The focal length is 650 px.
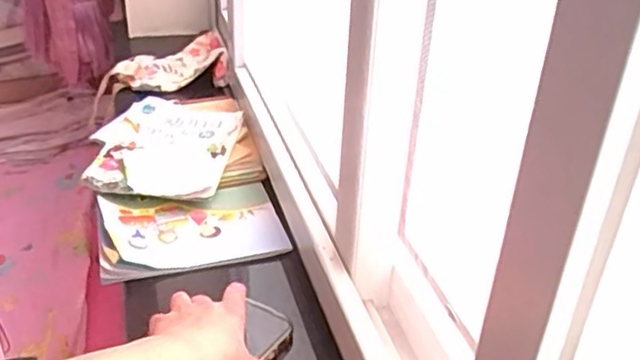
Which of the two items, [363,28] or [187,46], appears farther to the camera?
[187,46]

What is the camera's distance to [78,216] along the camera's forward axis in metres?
1.38

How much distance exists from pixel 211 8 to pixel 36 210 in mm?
579

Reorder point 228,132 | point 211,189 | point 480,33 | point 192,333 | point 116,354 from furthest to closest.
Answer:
1. point 228,132
2. point 211,189
3. point 480,33
4. point 192,333
5. point 116,354

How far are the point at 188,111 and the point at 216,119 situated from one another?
0.05 metres

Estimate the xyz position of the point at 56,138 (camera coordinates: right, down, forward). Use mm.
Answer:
(-616, -98, 1511)

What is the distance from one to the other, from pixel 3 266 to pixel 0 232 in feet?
0.28

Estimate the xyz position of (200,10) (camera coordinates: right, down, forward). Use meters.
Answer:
(-0.250, -0.354, 1.354)

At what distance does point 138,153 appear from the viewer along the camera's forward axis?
2.819 ft

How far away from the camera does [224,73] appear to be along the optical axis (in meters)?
1.10

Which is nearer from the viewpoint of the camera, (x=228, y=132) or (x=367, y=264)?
(x=367, y=264)

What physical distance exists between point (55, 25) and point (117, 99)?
1.469 feet

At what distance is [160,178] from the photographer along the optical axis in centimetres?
82.1

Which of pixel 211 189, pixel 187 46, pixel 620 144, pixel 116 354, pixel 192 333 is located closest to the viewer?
pixel 620 144

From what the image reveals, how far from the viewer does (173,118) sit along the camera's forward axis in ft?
3.05

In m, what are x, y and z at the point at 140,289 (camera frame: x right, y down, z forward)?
(-0.195, 0.119, 0.701)

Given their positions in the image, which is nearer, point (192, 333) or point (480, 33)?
point (192, 333)

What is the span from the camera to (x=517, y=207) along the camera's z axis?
0.933 ft

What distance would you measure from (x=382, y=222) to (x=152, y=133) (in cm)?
42.8

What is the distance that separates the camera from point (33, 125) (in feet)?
5.16

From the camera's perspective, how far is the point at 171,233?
29.92 inches

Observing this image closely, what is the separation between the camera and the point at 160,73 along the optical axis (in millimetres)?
1141

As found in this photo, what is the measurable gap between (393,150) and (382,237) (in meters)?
0.09
